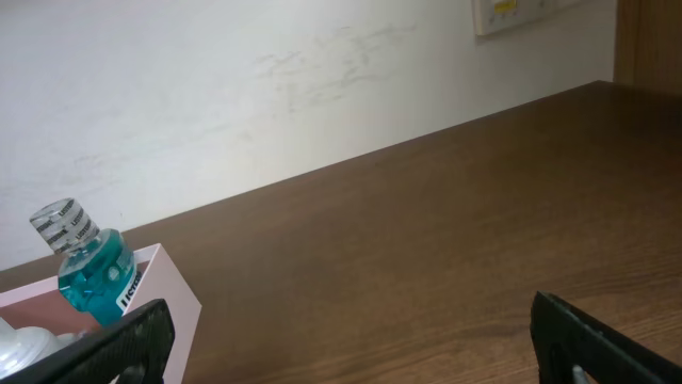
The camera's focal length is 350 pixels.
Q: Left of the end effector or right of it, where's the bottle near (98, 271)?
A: left
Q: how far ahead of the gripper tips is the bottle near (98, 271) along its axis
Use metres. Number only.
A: 0.141
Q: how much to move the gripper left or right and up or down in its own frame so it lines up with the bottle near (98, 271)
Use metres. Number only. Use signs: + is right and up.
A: (-0.185, -0.094)
